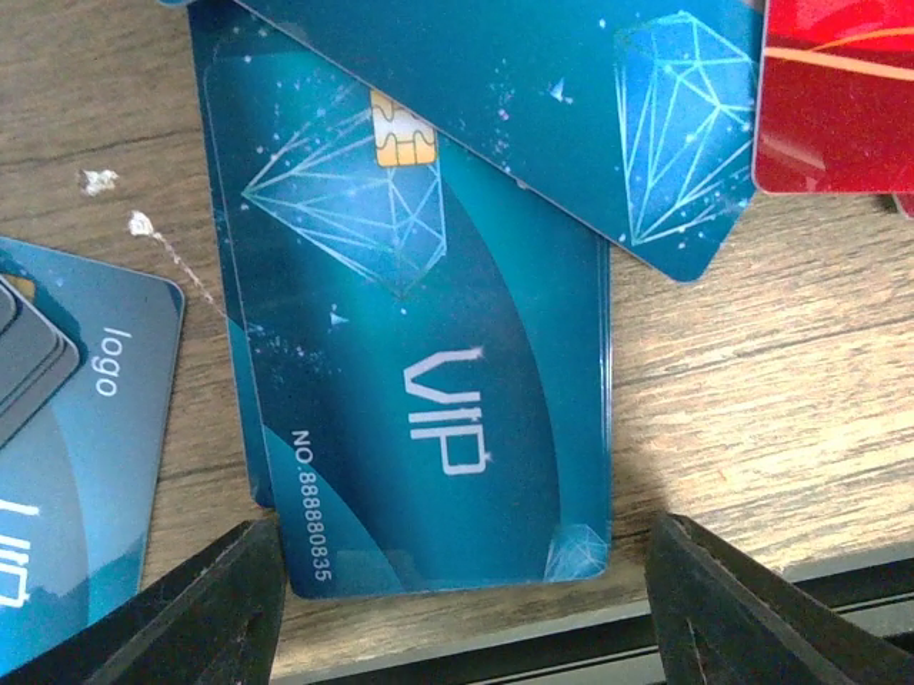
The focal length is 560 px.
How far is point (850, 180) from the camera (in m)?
0.08
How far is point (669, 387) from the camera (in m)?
0.09
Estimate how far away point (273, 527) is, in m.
0.09
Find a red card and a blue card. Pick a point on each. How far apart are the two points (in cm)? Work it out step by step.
Red card: pixel (836, 93), depth ~ 7.7 cm
Blue card: pixel (426, 306), depth ~ 8.4 cm
Gap across the image ~ 6.5 cm
Depth gap = 8.4 - 7.7 = 0.7 cm
Straight-line distance = sqrt(gap across the image**2 + depth gap**2) = sqrt(6.5**2 + 0.7**2) = 6.5 cm
